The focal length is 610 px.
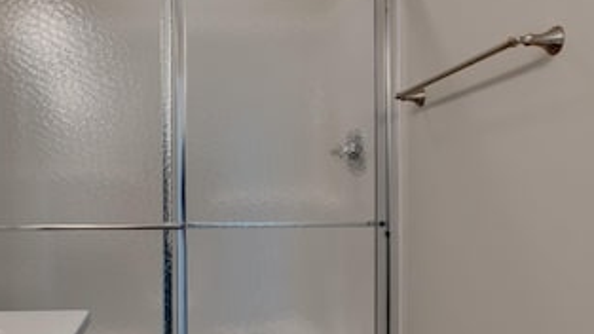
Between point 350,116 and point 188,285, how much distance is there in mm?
774

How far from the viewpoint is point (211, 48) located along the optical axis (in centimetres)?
201

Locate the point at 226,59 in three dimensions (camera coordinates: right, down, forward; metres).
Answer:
(-0.24, -0.35, 2.03)

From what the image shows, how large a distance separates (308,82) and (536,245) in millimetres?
1001

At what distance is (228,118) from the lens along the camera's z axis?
2.01 metres

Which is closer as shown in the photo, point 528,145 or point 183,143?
point 528,145

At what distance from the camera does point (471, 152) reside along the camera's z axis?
5.12ft

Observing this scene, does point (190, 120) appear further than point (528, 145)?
Yes

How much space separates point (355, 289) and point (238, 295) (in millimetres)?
390

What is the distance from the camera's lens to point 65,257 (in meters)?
1.85

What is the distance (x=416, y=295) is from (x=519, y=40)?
2.92ft

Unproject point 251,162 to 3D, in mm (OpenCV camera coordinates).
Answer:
(-157, -15, 2014)

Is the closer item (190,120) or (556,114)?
(556,114)

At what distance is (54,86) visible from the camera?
1858 millimetres

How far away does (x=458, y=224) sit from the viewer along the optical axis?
5.36 feet

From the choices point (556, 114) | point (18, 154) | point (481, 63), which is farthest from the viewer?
point (18, 154)

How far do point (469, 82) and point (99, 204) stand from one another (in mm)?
1130

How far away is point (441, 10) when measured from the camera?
1751 mm

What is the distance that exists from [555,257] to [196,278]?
3.58 ft

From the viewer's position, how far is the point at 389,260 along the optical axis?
2036 mm

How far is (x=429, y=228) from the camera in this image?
1.80 meters

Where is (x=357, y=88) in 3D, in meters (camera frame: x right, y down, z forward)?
(0.19, -0.26, 2.09)

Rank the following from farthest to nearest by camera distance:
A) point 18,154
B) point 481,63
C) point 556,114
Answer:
1. point 18,154
2. point 481,63
3. point 556,114
